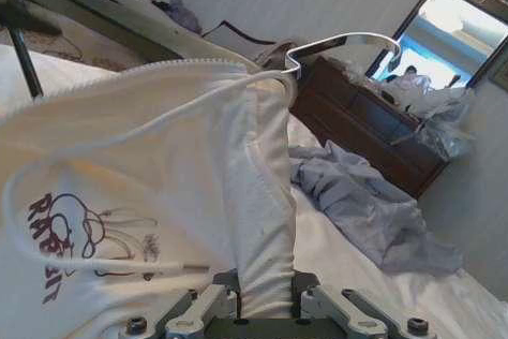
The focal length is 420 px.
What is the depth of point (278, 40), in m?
3.699
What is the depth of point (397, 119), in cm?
279.6
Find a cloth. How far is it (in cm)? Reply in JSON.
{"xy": [373, 214], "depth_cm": 96.4}
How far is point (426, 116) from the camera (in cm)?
270.7
